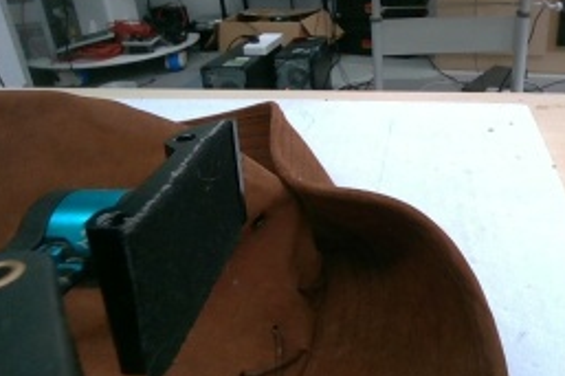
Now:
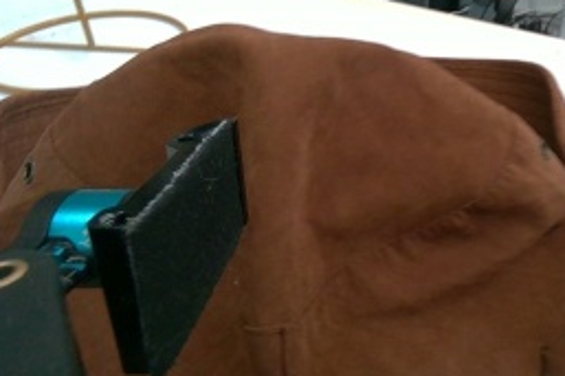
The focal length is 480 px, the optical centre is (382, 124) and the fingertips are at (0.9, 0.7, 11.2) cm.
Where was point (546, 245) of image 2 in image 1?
[256, 234]
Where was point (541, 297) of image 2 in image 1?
[264, 283]
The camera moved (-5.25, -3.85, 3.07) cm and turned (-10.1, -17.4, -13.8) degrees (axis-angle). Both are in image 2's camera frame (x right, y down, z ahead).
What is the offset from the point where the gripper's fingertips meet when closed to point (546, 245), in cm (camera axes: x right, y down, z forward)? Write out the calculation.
Same point in image 1: (256, 234)
Lens distortion: small
Corrected for the turn = (256, 234) rotated by (10.1, 17.4, 13.8) degrees = (393, 131)
Parallax in x = 393 - 546 = -153 px
Pixels from centre = 393 - 382 = 11 px
Depth = (focal length * move right - pixels from centre * move ahead) / parallax = (480 * (-5.25) - 11 * 3.07) / (-153) = (-2520 - 33.77) / (-153) = -2553.77 / (-153) = 16.7 cm
Right of the camera = (x - centre x) * depth / focal length = (546 - 382) * 16.7 / 480 = 5.7 cm
Down from the camera = (y - centre y) * depth / focal length = (245 - 124) * 16.7 / 480 = 4.2 cm
Offset = (right, down, depth) - fingertips = (5.7, 4.2, 16.7) - (0.9, 0.7, 11.2) = (4.8, 3.5, 5.5) cm
If I closed now, would that point be between the fingertips? no
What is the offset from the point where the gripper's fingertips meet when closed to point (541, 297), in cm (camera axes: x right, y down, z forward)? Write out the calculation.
Same point in image 1: (264, 283)
Lens distortion: small
Corrected for the turn = (264, 283) rotated by (10.1, 17.4, 13.8) degrees = (391, 177)
Parallax in x = 391 - 541 = -150 px
Pixels from centre = 391 - 382 = 9 px
Depth = (focal length * move right - pixels from centre * move ahead) / parallax = (480 * (-5.25) - 9 * 3.07) / (-150) = (-2520 - 27.63) / (-150) = -2547.63 / (-150) = 17.0 cm
Right of the camera = (x - centre x) * depth / focal length = (541 - 382) * 17.0 / 480 = 5.6 cm
Down from the camera = (y - centre y) * depth / focal length = (297 - 124) * 17.0 / 480 = 6.1 cm
Offset = (right, down, depth) - fingertips = (5.6, 6.1, 17.0) - (0.9, 0.7, 11.2) = (4.7, 5.4, 5.8) cm
If I closed now, would that point be between the fingertips? no
